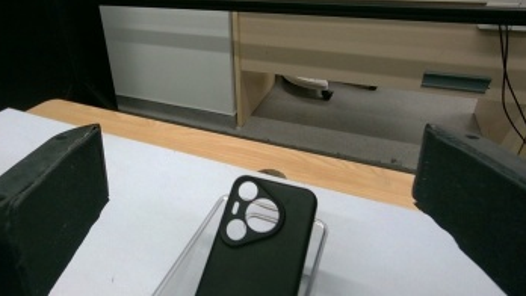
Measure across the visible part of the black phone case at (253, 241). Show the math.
True size ≈ 7.5 cm
Edge pixels: (216, 233), (306, 254)
Apparent size = √((306 - 216)² + (254 - 233)²) = 92 px
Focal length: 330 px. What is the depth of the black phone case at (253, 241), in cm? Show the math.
Depth = focal length · true size / apparent size = 330 · 7.5 / 92 = 26.9 cm
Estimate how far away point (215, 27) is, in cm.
152.7
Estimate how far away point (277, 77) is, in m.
2.232
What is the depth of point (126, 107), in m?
1.937
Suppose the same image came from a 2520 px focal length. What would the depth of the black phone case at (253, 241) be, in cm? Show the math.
Depth = focal length · true size / apparent size = 2520 · 7.5 / 92 = 205.4 cm
